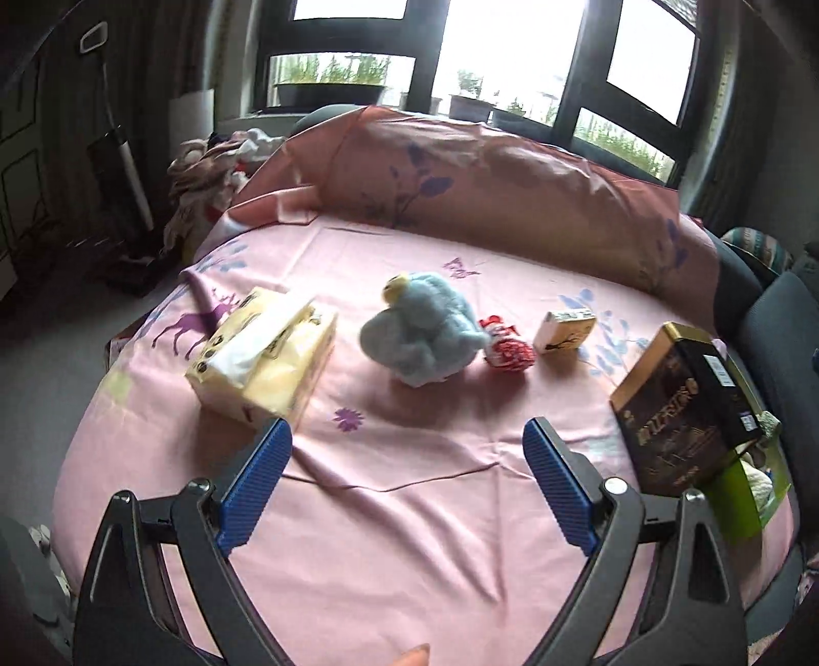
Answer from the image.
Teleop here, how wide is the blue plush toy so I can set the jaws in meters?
Best guess: 0.094 meters.
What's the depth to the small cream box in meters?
About 0.324 meters.
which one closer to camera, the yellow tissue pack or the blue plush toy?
The yellow tissue pack is closest.
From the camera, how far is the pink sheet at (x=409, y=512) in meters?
Its depth is about 0.200 meters.
